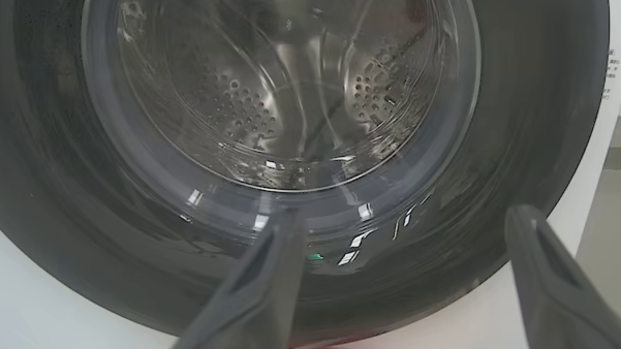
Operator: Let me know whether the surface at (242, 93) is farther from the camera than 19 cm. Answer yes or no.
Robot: yes
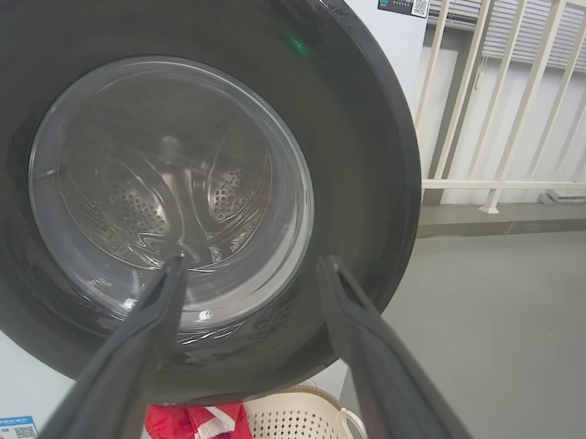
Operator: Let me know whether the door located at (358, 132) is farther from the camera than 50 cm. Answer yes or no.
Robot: no
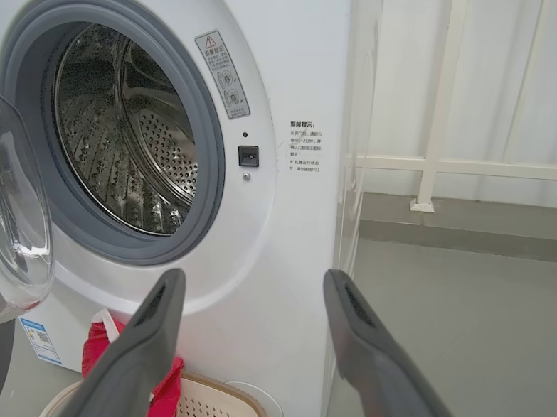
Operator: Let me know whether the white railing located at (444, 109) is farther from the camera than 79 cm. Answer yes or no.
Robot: yes
